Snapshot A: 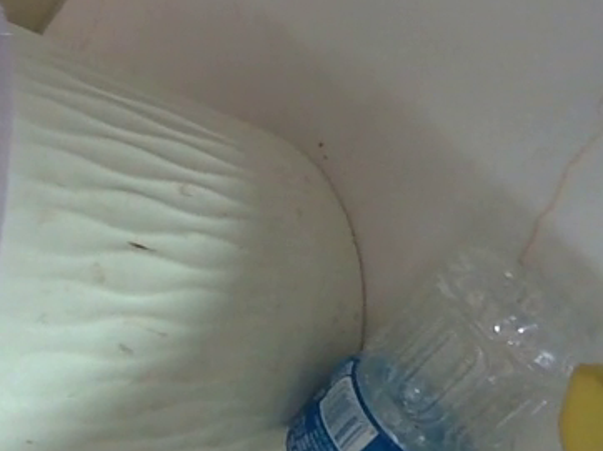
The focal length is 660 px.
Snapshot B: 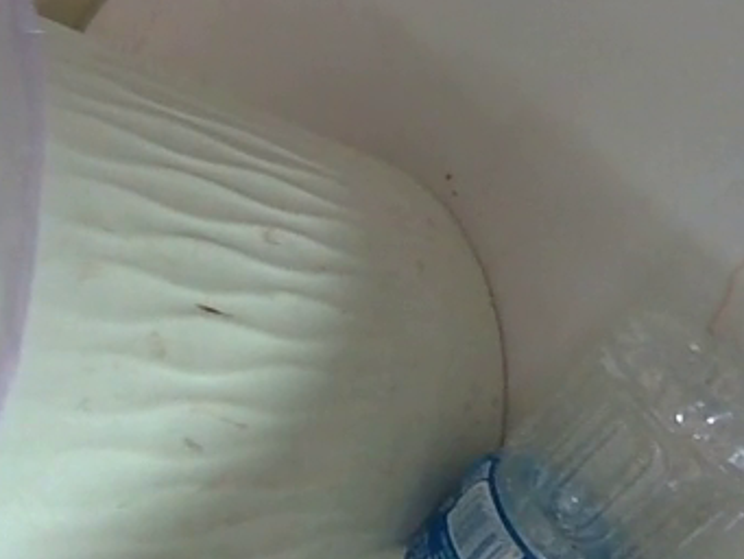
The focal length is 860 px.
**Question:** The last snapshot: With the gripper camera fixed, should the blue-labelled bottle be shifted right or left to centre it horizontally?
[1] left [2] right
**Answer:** [1] left

